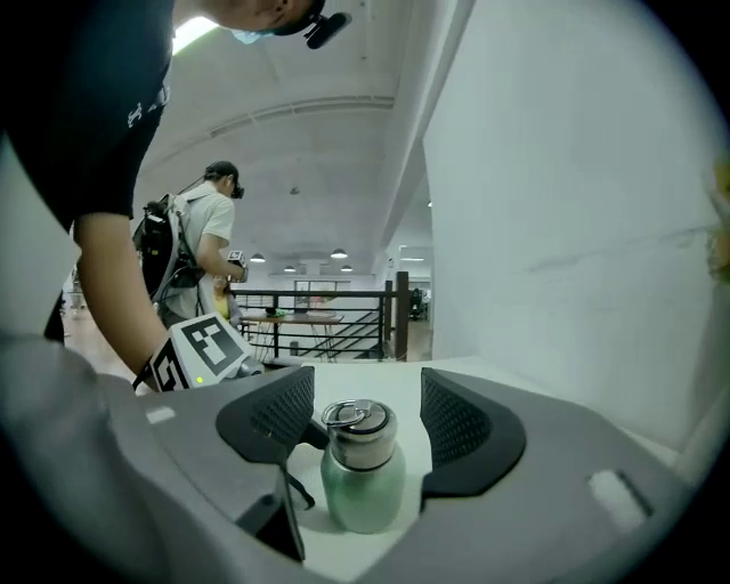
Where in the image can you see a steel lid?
(359, 439)

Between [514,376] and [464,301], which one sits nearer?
[514,376]

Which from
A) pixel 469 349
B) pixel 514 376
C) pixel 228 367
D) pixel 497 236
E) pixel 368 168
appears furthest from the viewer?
pixel 368 168

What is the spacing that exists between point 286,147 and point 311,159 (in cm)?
49.6

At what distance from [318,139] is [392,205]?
1.749 metres

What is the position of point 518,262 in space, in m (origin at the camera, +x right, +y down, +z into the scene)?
(0.407, -0.068, 0.370)

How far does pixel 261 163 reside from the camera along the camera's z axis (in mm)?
2545

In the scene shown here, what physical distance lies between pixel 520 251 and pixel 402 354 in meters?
1.941

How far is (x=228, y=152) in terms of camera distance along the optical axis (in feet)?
6.824

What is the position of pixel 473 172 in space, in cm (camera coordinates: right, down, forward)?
(40.7, -43.7, 51.7)

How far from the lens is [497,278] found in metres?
0.455

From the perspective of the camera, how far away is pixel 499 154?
371mm

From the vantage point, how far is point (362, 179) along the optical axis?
327.1 centimetres

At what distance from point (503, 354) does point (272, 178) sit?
14.194 feet

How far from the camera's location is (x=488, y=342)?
48.4 centimetres

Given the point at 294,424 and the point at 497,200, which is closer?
the point at 294,424

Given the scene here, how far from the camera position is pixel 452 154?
2.120ft

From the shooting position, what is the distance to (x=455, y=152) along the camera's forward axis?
2.013ft
